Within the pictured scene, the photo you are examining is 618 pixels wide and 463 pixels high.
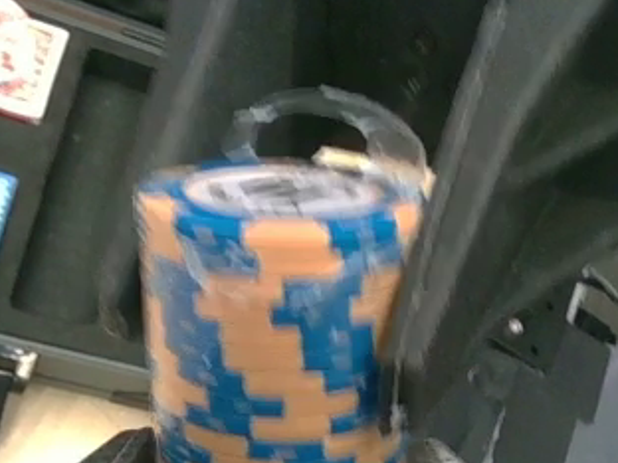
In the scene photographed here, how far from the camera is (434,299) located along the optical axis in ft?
0.365

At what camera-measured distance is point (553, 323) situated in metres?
0.581

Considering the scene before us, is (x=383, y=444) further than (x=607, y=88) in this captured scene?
No

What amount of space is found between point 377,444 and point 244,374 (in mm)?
23

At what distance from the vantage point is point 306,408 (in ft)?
0.363

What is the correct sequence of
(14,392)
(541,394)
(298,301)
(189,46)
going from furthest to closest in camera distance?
(541,394) → (14,392) → (189,46) → (298,301)

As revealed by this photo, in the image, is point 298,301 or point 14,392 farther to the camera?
point 14,392

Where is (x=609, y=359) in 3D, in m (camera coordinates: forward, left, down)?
(0.589, -0.210, 0.090)

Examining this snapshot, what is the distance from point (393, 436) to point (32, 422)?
35.6cm

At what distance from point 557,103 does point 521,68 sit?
1.5 centimetres

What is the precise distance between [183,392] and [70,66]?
41.1cm

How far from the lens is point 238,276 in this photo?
0.105 m

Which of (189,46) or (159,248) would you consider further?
(189,46)

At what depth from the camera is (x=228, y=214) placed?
106 mm

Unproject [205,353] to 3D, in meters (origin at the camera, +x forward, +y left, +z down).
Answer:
(0.111, 0.014, 0.016)

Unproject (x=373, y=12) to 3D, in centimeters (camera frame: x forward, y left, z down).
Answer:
(17.5, -1.3, -4.3)

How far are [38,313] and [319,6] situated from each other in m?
0.307

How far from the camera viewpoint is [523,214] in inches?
5.42

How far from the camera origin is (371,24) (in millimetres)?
177

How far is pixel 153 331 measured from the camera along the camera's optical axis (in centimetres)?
11.8

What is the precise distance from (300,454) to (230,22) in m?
0.069

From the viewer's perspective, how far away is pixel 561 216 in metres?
0.155

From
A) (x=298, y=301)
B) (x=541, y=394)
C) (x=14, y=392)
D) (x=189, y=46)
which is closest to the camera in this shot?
(x=298, y=301)
